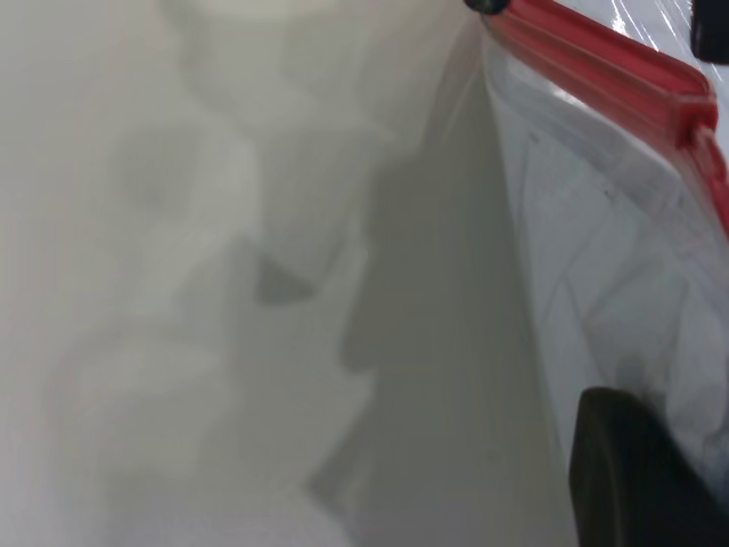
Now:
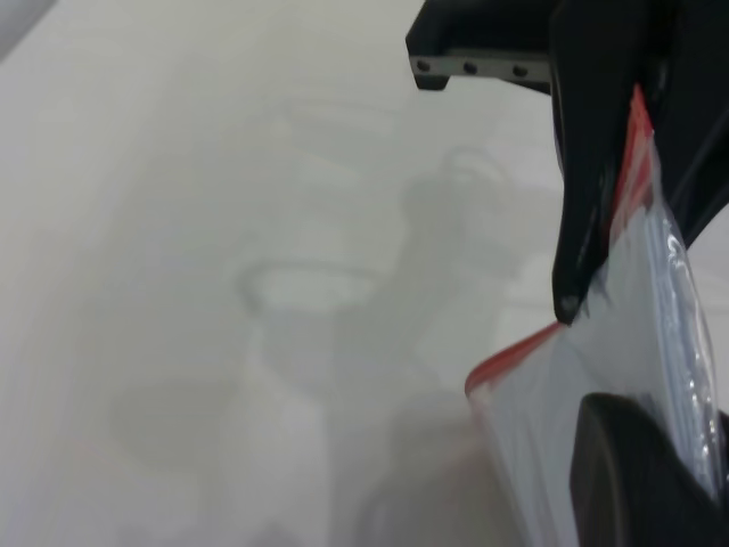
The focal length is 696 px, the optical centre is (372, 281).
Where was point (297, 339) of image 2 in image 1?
[220, 109]
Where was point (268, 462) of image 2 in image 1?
[183, 279]
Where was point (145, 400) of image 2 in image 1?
[3, 202]
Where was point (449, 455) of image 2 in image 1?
[425, 258]
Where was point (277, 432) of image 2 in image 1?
[195, 239]
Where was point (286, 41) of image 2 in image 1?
out of view
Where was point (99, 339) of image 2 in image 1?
out of view
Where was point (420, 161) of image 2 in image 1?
out of view
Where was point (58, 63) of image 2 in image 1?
out of view
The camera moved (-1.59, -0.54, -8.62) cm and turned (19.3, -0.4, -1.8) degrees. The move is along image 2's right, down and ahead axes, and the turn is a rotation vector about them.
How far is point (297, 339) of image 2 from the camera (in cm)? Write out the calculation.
Same point in image 1: (220, 109)
Lens distortion: small
With the camera's turn undone = (220, 109) rotated by (-19.3, 0.4, 1.8) degrees = (231, 343)
Shift in x = 231 - 297 = -66 px
Pixels from centre = 231 - 372 = -141 px
Depth = (focal length × move right - pixels from centre × move ahead) / shift = (696 × (-1.59) - (-141) × (-8.62)) / (-66) = (-1106.64 - 1215.42) / (-66) = -2322.06 / (-66) = 35.2 cm
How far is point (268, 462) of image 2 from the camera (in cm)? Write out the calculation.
Same point in image 1: (183, 279)
Lens distortion: small
With the camera's turn undone = (183, 279) rotated by (-19.3, 0.4, 1.8) degrees = (174, 516)
Shift in x = 174 - 268 = -94 px
Pixels from centre = 174 - 372 = -198 px
Depth = (focal length × move right - pixels from centre × move ahead) / shift = (696 × (-1.59) - (-198) × (-8.62)) / (-94) = (-1106.64 - 1706.76) / (-94) = -2813.4 / (-94) = 29.9 cm
